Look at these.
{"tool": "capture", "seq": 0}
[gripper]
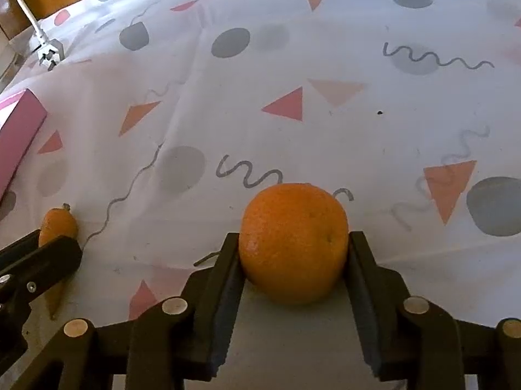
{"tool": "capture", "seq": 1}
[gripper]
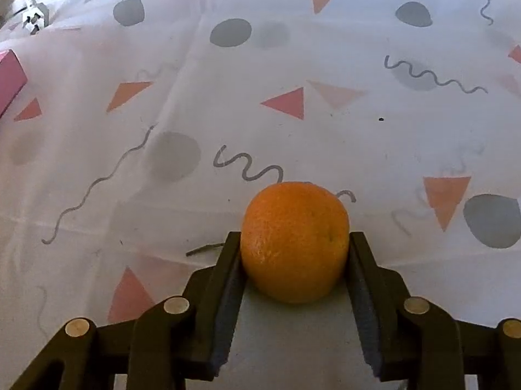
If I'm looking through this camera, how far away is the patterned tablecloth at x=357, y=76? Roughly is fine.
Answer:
19 cm
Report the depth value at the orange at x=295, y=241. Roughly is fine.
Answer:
10 cm
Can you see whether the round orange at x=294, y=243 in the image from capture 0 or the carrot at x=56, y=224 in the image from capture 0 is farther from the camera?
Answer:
the carrot
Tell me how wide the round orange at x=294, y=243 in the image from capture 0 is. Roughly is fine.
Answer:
4 cm
